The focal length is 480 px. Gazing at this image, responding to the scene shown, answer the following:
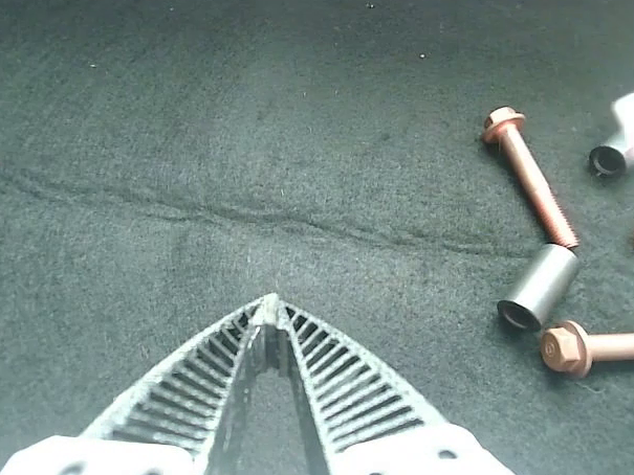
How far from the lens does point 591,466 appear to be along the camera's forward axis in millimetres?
158

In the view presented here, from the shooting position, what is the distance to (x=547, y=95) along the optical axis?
0.789ft

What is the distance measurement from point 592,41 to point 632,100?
0.046 m

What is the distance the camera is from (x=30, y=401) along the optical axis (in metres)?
0.162

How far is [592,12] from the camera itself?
0.276 m

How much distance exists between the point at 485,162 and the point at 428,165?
2.7 cm

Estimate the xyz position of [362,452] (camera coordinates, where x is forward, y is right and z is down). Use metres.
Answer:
(0.076, 0.007, 0.034)

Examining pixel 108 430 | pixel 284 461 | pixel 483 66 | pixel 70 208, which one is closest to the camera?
pixel 108 430

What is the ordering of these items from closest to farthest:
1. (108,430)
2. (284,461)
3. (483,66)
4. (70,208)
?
(108,430)
(284,461)
(70,208)
(483,66)

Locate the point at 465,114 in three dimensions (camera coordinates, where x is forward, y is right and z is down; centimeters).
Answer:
(23.2, 7.2, -6.0)

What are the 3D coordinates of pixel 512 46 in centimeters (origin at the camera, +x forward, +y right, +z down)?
(25.7, 10.6, -10.3)

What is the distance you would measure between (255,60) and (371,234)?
0.375ft

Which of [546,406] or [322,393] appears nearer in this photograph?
[322,393]

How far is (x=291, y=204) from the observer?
204 millimetres

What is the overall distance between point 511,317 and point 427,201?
0.059m

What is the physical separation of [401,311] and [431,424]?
0.100 meters

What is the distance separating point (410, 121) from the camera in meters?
0.229

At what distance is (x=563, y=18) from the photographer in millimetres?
271

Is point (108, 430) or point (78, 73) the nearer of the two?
point (108, 430)

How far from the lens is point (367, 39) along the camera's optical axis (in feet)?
0.835

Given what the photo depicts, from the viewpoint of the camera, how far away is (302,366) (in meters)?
0.100

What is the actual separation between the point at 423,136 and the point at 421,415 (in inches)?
6.44
